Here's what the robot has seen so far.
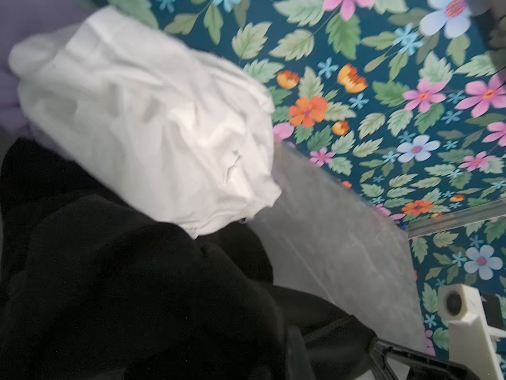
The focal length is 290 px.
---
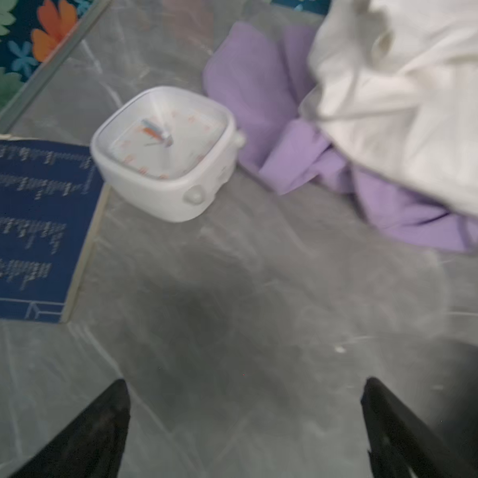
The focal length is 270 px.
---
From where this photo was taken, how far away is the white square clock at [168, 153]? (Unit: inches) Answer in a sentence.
The range from the camera to the white square clock at [168, 153] is 7.9 inches.
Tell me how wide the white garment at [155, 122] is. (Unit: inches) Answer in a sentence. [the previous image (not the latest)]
The breadth of the white garment at [155, 122] is about 6.7 inches.
